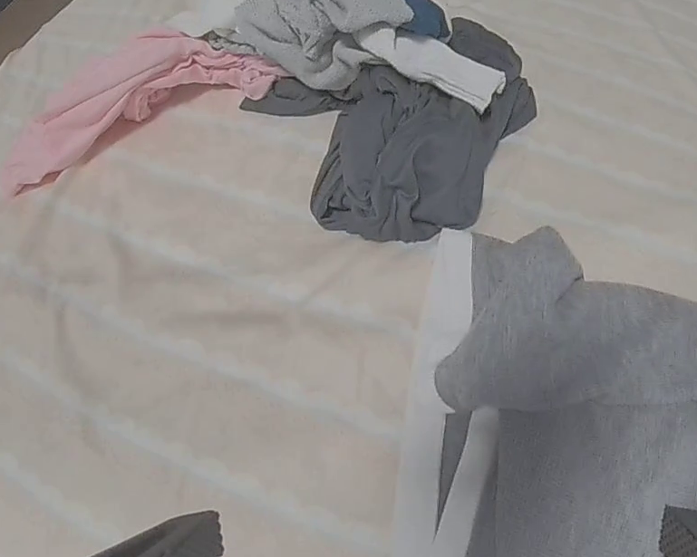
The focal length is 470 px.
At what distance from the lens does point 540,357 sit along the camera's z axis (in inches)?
12.19

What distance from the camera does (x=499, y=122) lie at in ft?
1.384

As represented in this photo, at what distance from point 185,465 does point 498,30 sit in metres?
0.578

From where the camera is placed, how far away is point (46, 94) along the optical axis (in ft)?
1.827

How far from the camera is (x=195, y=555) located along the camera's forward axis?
0.289 feet

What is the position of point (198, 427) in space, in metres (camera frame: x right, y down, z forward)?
(-0.115, 0.110, 0.341)

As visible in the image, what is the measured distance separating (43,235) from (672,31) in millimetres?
826

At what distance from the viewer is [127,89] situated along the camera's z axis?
453 mm

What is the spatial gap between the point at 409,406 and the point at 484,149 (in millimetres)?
239

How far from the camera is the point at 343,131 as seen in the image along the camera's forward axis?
1.286 ft

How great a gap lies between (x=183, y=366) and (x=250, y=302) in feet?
0.240

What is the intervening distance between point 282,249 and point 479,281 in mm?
169

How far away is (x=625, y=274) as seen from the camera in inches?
14.10

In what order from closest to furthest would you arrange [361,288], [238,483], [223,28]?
[238,483]
[361,288]
[223,28]

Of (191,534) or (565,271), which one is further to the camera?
(565,271)

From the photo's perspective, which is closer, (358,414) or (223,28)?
(358,414)

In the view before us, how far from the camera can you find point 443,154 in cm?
37.5

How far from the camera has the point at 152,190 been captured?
1.487 feet

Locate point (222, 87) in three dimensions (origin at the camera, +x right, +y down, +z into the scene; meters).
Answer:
(-0.149, -0.217, 0.519)

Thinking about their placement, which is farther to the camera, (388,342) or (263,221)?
(263,221)

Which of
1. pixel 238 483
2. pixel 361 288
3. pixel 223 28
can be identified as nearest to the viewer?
pixel 238 483

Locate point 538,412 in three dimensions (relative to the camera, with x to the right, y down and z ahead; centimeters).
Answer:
(13.2, 9.6, 30.5)

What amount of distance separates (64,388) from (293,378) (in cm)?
19.7
